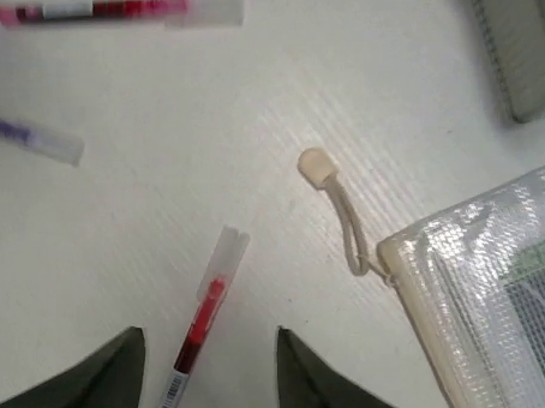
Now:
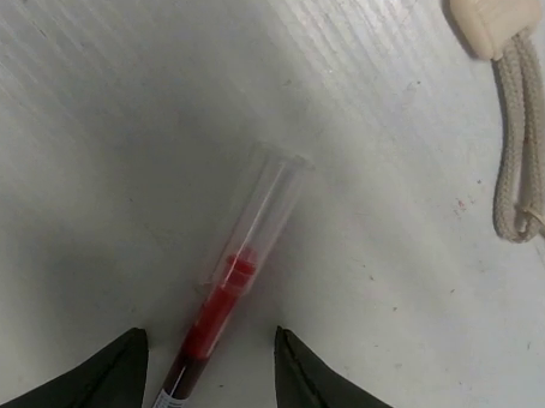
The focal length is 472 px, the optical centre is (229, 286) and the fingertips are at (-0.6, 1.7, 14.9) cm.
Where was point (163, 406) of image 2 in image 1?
[172, 378]
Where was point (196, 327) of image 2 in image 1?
[195, 321]
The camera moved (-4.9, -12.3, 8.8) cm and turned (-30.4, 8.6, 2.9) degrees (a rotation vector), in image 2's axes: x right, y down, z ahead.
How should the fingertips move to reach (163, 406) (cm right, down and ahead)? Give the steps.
In image 1: (172, 378)
Lens distortion: small
With the camera's turn undone = (172, 378) rotated by (30.4, -8.6, -2.9) degrees = (91, 124)
Disparity in y = 124 - 406 = -282 px
Pixels from centre = 124 - 286 = -162 px
Depth = (focal length × move down - pixels from centre × move ahead) / disparity = (472 × (-12.3) - (-162) × 8.8) / (-282) = (-5805.6 - (-1425.6)) / (-282) = -4380 / (-282) = 15.5 cm
Right of the camera = (x - centre x) × depth / focal length = (163 - 229) × 15.5 / 472 = -2.2 cm
Down from the camera = (y - centre y) × depth / focal length = (406 - 286) × 15.5 / 472 = 3.9 cm
Offset = (right, down, depth) - fingertips = (-2.2, 3.9, 15.5) - (-0.6, 1.7, 14.9) = (-1.6, 2.2, 0.6) cm
Is that point where the fingertips would close? no
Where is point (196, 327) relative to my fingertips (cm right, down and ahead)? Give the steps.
In image 1: (195, 321)
Lens distortion: small
With the camera's turn undone = (195, 321) rotated by (30.4, -8.6, -2.9) degrees = (108, 55)
Disparity in y = 55 - 327 = -272 px
Pixels from centre = 55 - 286 = -231 px
Depth = (focal length × move down - pixels from centre × move ahead) / disparity = (472 × (-12.3) - (-231) × 8.8) / (-272) = (-5805.6 - (-2032.8)) / (-272) = -3772.8 / (-272) = 13.9 cm
Right of the camera = (x - centre x) × depth / focal length = (196 - 229) × 13.9 / 472 = -1.0 cm
Down from the camera = (y - centre y) × depth / focal length = (327 - 286) × 13.9 / 472 = 1.2 cm
Offset = (right, down, depth) - fingertips = (-1.0, 1.2, 13.9) - (-0.6, 1.7, 14.9) = (-0.4, -0.5, -1.0) cm
Is that point where the fingertips would close? maybe
